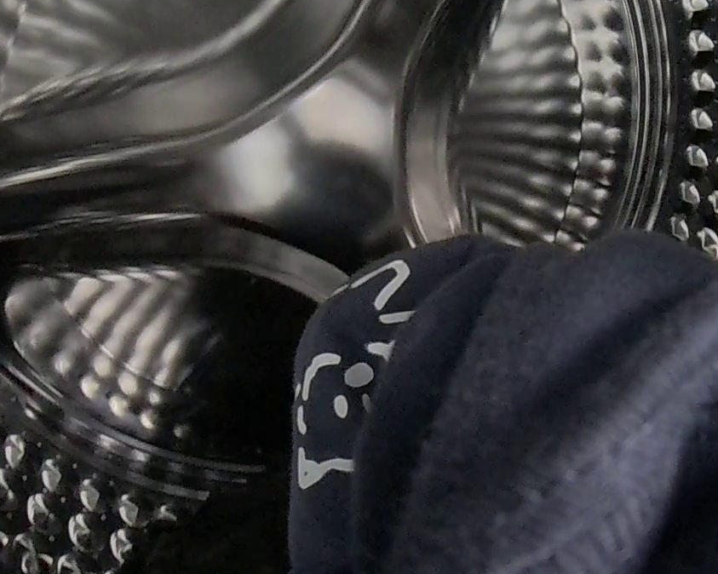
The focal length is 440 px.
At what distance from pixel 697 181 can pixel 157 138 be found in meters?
0.331

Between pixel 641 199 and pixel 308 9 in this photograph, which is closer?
pixel 308 9

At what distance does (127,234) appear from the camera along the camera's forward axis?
22.6cm

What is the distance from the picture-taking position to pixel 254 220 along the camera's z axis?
0.729ft

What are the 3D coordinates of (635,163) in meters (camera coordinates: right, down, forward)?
(0.209, -0.097, 0.287)

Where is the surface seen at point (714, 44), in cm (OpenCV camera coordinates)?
(21.6, -15.9, 19.6)

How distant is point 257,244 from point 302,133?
0.200ft

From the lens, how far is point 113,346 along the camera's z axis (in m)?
0.276

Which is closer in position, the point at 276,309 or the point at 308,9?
the point at 308,9

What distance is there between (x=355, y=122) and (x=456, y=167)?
0.065 meters

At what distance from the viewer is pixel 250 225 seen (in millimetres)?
224

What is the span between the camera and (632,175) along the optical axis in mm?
290

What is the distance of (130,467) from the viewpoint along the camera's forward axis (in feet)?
0.972

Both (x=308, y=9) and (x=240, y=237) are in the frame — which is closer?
(x=308, y=9)

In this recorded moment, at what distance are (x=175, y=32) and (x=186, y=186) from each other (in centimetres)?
7.2

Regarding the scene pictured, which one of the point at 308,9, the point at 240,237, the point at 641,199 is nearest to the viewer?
the point at 308,9

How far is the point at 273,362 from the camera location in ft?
0.918

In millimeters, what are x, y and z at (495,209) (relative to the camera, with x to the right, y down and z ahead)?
(83, -48, 261)

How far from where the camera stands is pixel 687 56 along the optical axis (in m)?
0.220

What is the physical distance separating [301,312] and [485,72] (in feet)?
0.560

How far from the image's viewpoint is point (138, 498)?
0.937 feet

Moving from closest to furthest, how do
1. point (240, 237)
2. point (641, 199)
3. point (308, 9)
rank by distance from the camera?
point (308, 9) → point (240, 237) → point (641, 199)
